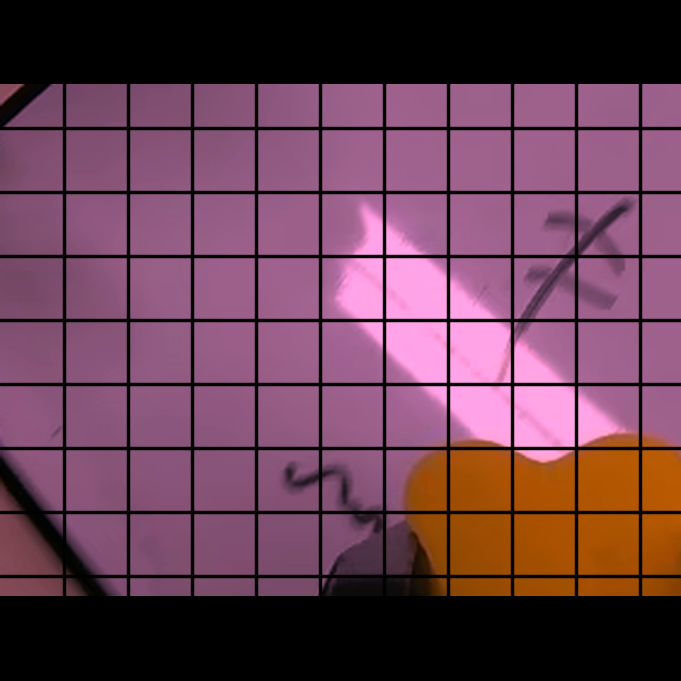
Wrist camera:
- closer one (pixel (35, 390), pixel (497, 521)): pixel (497, 521)
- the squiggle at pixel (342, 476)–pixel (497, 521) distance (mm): 69
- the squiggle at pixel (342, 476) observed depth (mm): 162
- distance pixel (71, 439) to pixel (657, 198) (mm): 114
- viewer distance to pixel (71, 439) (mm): 178
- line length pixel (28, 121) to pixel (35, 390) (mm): 58
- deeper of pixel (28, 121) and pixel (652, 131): pixel (28, 121)
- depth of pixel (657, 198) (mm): 171
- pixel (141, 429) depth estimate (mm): 175
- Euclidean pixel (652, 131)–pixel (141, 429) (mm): 108
